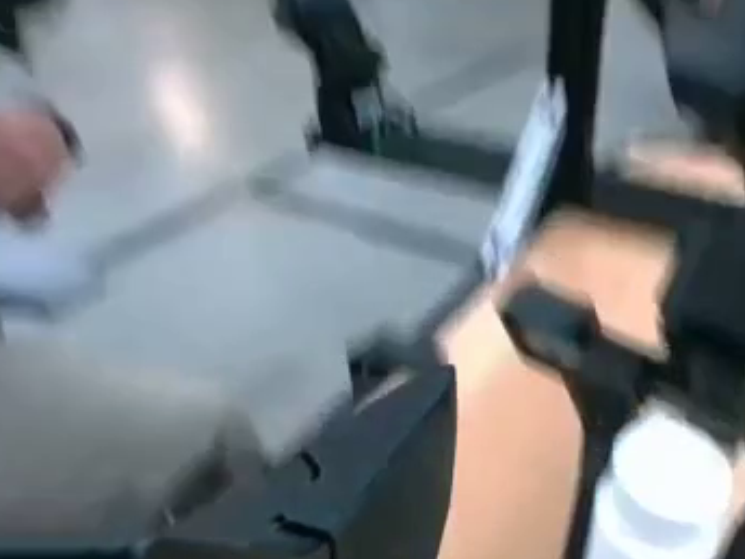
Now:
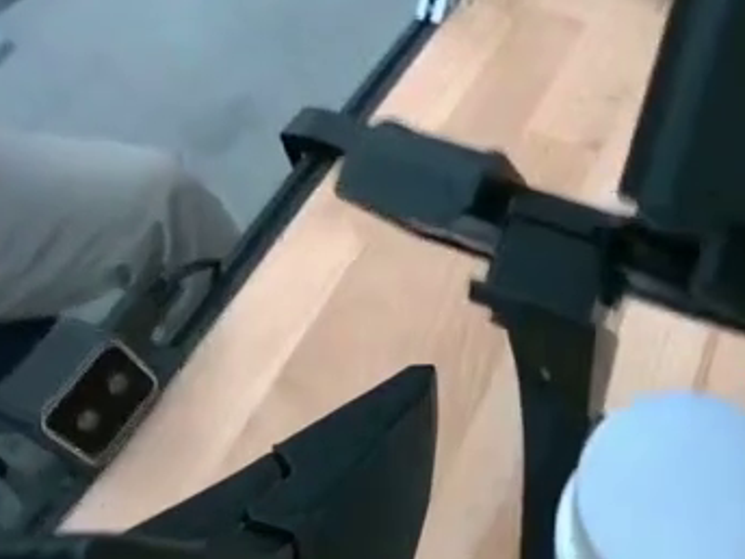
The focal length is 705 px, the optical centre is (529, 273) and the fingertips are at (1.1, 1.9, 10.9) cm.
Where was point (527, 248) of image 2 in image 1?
[601, 357]
